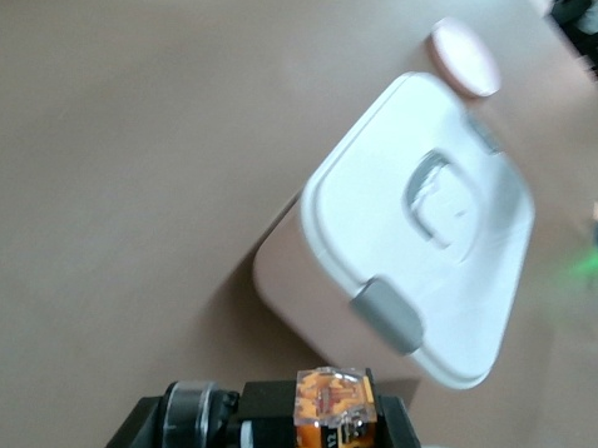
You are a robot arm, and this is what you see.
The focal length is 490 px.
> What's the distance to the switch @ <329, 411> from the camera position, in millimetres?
141
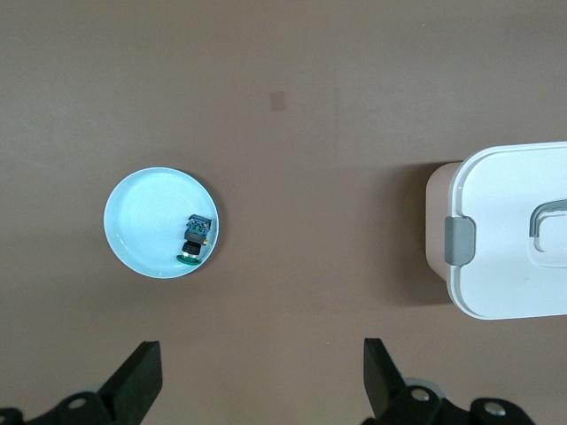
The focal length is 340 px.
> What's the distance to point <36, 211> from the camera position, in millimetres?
565
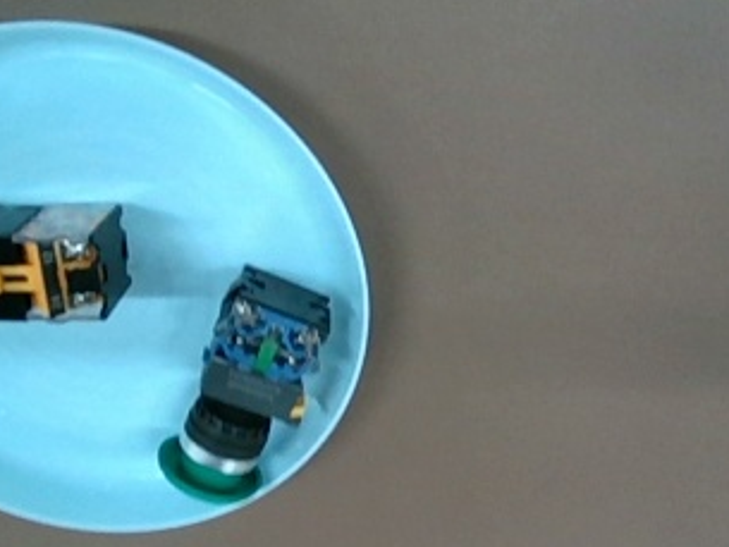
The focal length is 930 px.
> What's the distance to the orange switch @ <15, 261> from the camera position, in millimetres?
293
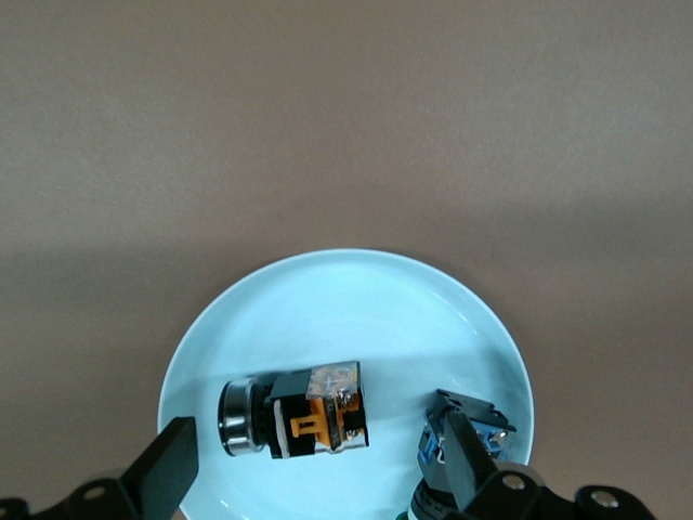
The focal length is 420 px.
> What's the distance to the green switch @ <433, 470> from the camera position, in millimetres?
200
